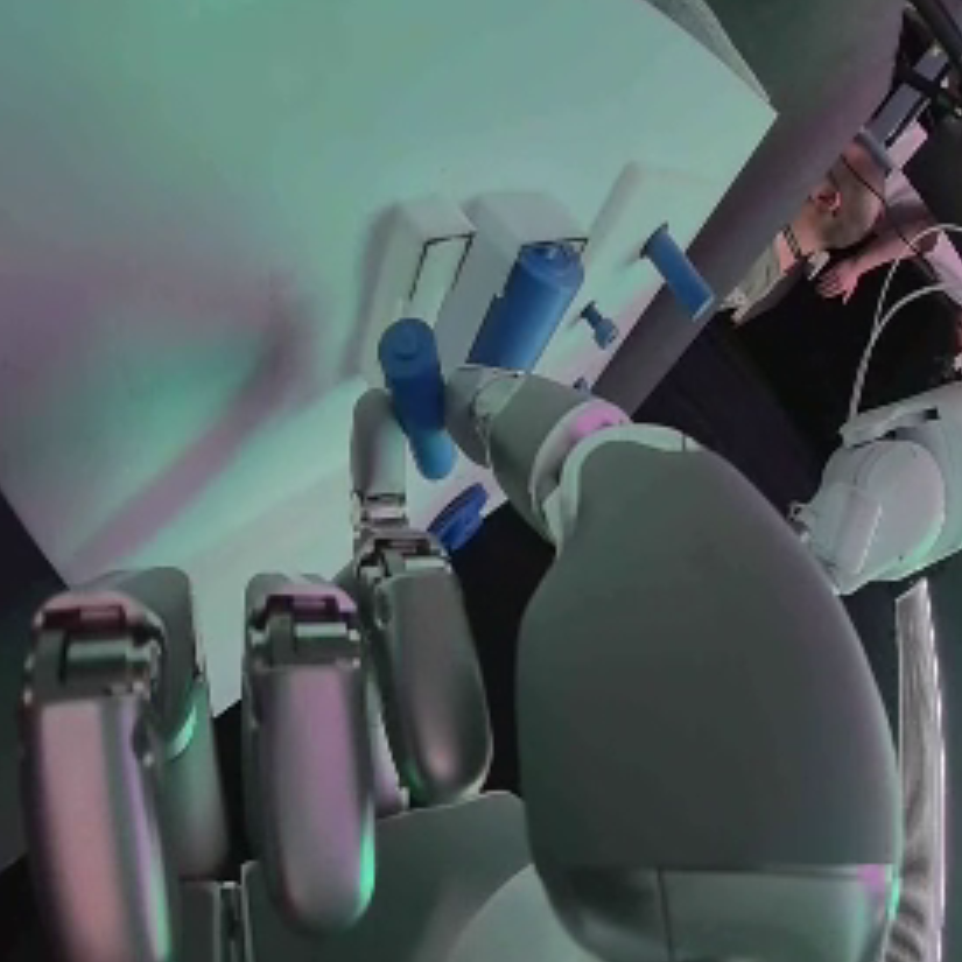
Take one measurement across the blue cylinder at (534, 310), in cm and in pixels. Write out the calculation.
Physical span ≈ 2.2 cm
Opposite edges: (501, 292), (559, 324)
Span in the image = √((559 − 501)² + (324 − 292)²) = 66 px
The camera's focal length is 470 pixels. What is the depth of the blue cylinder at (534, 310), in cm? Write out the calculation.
Distance = focal length × physical span / span in the image = 470 × 2.2 / 66 = 15.7 cm
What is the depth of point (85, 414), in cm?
8.4
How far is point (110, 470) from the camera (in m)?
0.100
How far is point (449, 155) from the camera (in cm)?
11.1
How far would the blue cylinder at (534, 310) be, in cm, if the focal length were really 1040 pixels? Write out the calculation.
Distance = focal length × physical span / span in the image = 1040 × 2.2 / 66 = 34.7 cm
